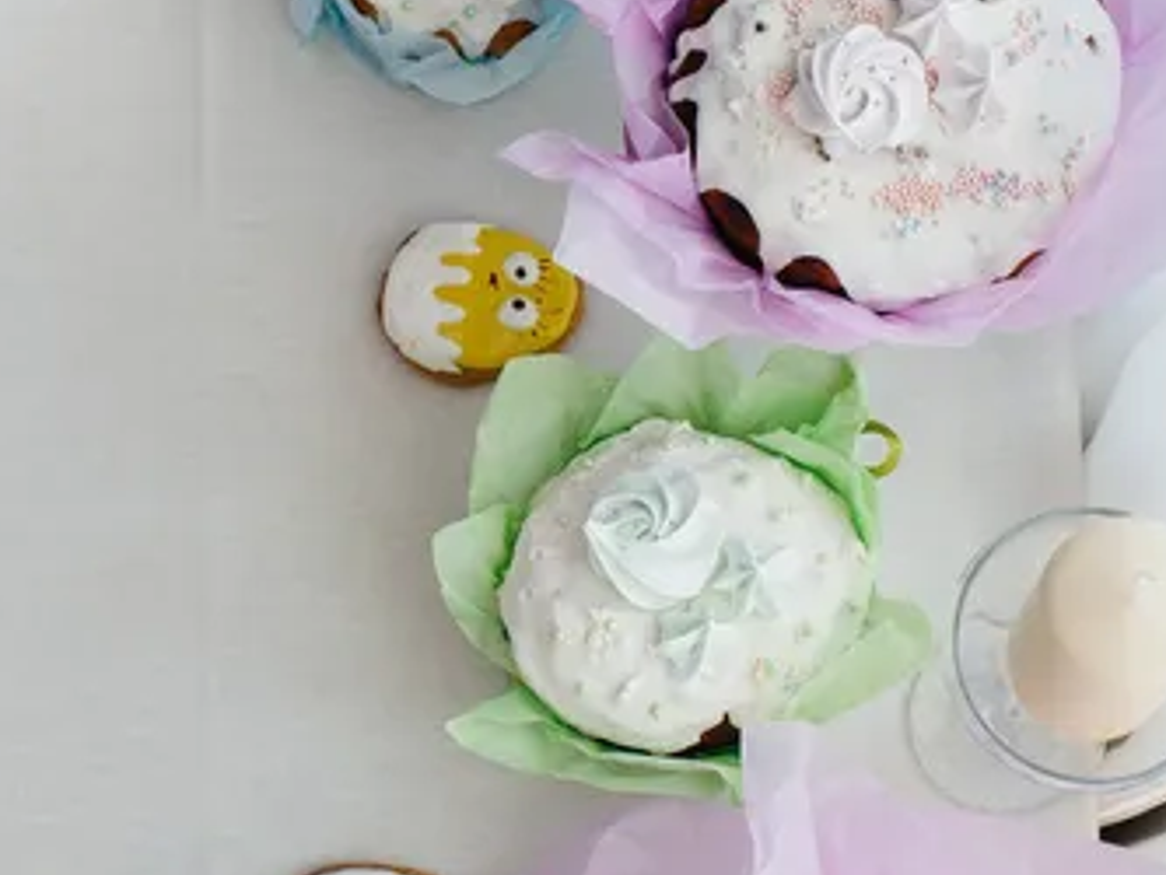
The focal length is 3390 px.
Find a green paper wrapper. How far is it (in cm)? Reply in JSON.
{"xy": [597, 414], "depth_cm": 114.3}
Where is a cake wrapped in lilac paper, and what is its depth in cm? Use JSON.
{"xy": [901, 68], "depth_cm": 102.4}
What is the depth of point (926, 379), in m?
1.178
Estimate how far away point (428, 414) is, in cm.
119.5
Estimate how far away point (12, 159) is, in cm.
123.5
